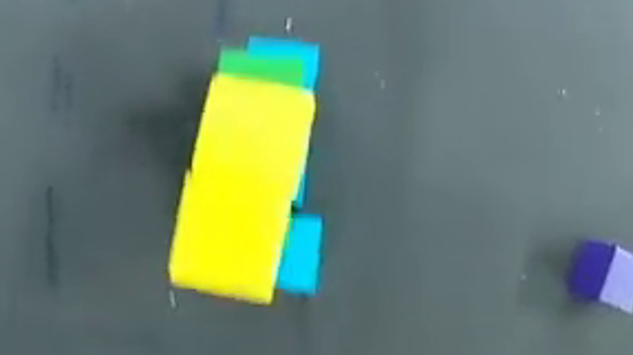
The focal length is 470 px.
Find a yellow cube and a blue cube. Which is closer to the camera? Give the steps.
Yellow cube: at (230, 230), depth ≈ 13.0 cm
Blue cube: at (298, 274), depth ≈ 19.1 cm
Depths: 13.0 < 19.1
Answer: yellow cube
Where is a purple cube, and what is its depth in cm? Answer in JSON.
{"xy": [607, 274], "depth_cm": 19.4}
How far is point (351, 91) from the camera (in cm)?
21.5
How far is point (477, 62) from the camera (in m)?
0.215
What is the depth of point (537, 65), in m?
0.216
